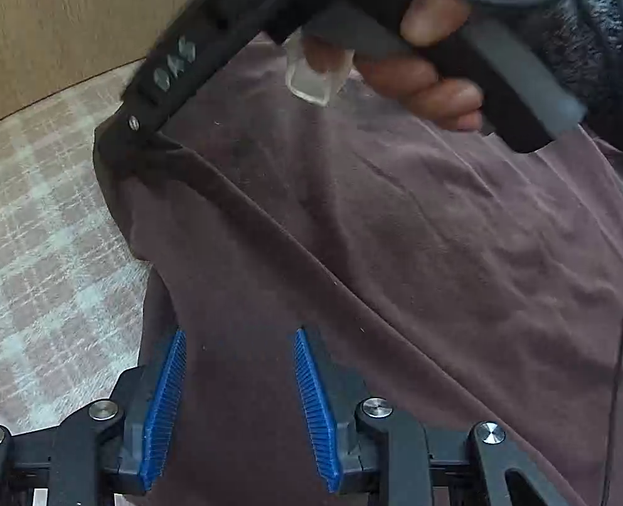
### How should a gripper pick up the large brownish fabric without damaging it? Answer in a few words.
Pinch a fold gently

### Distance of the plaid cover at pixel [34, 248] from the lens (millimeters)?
Roughly 193 mm

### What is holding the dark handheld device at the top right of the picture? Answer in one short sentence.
A person's hand is holding it.

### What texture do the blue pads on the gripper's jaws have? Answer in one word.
Ridged

